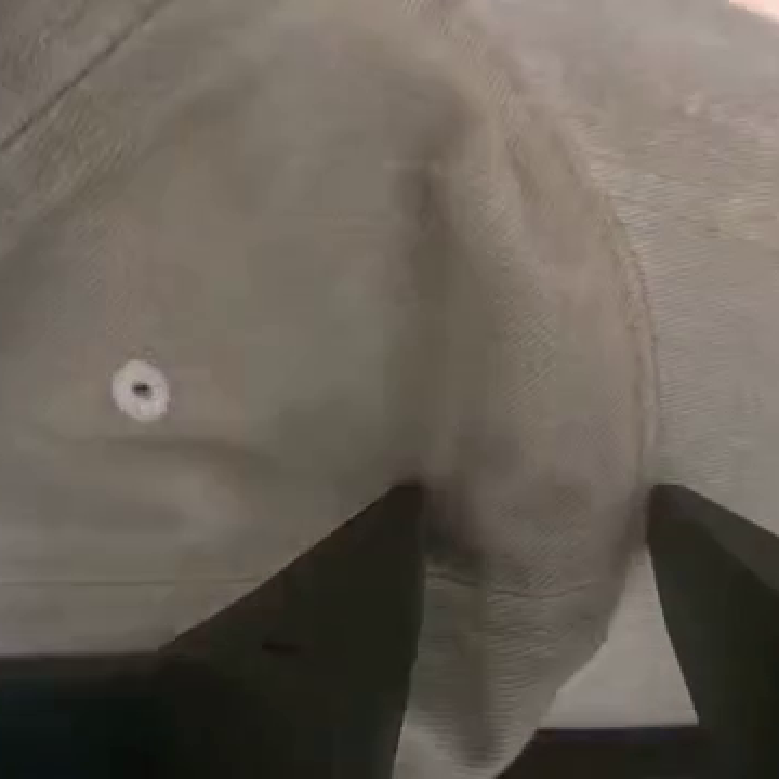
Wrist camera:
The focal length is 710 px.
Could you tell me the side and height adjustment to line the gripper up with the beige hat at (442, 325)? A rough figure will do.
left 2 cm, up 3 cm
